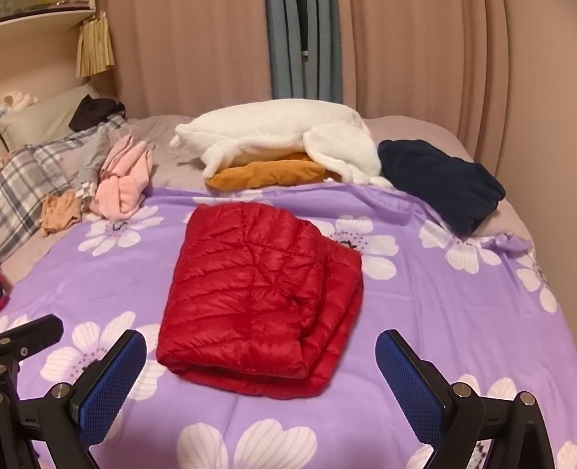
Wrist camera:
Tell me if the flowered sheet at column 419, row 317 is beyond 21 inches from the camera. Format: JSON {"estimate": false}
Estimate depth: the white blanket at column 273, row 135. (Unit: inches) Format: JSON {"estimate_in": 26.2}
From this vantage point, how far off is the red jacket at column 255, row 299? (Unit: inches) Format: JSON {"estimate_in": 12.3}
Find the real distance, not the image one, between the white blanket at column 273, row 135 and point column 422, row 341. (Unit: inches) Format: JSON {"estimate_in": 22.3}
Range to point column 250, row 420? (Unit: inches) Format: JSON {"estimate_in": 11.1}
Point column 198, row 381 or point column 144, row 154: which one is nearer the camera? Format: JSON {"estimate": "point column 198, row 381"}
